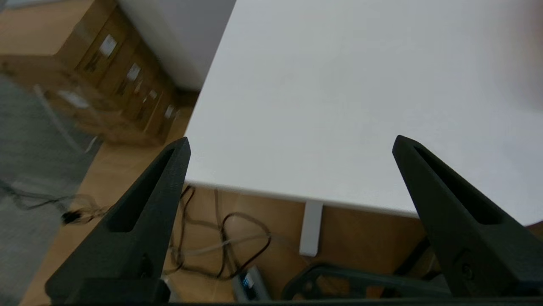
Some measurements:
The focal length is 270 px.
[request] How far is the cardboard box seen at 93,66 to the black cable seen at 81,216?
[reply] Approx. 71.4 cm.
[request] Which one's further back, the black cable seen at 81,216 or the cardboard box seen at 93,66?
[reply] The black cable.
